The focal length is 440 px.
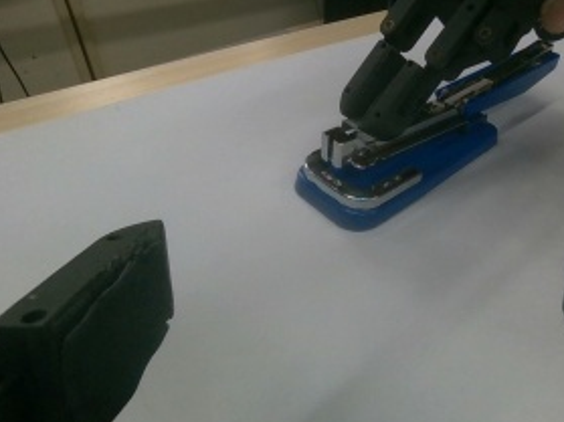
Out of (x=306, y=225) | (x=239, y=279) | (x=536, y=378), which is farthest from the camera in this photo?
(x=306, y=225)

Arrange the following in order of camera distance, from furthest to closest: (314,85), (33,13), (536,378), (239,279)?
(33,13)
(314,85)
(239,279)
(536,378)

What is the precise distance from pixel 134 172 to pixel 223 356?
0.139 m

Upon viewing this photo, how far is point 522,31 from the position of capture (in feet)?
0.586

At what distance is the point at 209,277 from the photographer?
0.666ft

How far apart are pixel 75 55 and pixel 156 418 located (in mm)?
1382

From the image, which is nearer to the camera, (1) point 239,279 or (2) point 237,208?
(1) point 239,279

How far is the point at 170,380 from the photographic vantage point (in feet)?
0.545

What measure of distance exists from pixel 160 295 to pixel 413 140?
183 millimetres

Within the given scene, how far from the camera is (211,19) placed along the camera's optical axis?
4.840ft

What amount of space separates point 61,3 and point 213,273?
51.42 inches

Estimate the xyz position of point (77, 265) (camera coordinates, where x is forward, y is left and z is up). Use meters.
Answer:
(0.079, 0.035, -0.009)

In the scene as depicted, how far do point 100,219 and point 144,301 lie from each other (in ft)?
0.548

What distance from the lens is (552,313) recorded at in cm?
17.6

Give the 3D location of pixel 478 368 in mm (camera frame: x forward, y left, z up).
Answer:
(160, -75, -60)

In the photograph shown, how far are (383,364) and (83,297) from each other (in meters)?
0.125

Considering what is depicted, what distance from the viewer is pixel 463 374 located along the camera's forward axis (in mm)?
159

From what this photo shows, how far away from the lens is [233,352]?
17.3 cm

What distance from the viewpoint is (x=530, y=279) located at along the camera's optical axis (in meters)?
0.190

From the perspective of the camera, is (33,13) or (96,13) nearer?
(33,13)

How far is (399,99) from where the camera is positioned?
7.90 inches

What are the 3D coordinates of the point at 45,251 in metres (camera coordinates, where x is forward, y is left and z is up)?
(0.222, 0.113, -0.019)

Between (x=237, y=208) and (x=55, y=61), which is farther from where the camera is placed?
(x=55, y=61)
